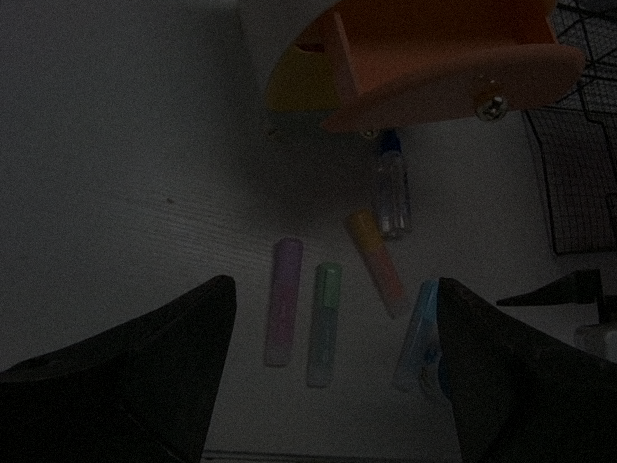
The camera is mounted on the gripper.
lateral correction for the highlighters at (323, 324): left
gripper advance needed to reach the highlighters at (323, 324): 0.122 meters
